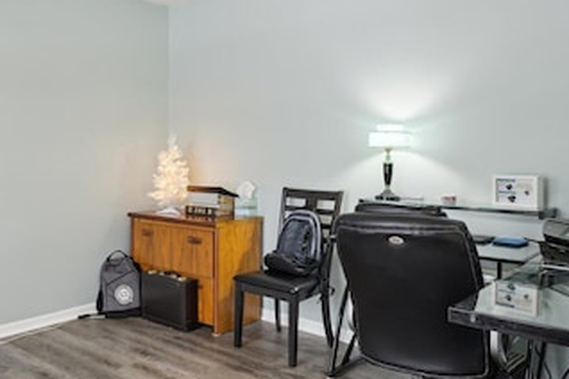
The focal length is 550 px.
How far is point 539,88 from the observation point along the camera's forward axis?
10.3 feet

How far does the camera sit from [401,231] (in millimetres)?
2221

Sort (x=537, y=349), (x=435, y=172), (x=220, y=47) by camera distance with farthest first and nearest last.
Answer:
(x=220, y=47) → (x=435, y=172) → (x=537, y=349)

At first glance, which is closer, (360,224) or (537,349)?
(360,224)

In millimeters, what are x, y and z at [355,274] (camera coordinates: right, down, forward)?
(287, 358, 2442)

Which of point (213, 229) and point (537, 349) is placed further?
point (213, 229)

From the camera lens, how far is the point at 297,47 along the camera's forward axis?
13.2 ft

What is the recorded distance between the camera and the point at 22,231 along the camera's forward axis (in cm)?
372

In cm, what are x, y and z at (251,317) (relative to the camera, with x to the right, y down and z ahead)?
(-26, 94, 413)

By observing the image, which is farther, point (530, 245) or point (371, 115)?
point (371, 115)

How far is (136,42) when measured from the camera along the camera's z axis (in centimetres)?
451

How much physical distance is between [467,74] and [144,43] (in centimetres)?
264

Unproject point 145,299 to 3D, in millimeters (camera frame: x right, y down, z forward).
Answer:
(-1062, 829, 4115)

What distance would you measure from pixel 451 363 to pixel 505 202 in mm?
1127

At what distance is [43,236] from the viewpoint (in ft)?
12.7

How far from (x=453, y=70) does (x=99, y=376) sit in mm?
2717

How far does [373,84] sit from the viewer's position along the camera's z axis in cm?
373

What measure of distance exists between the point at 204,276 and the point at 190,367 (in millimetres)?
771

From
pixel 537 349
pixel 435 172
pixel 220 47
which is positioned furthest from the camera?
pixel 220 47

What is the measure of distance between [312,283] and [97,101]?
86.3 inches

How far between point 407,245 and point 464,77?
1.55 m

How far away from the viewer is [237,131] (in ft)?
14.4

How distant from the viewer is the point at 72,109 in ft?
13.1
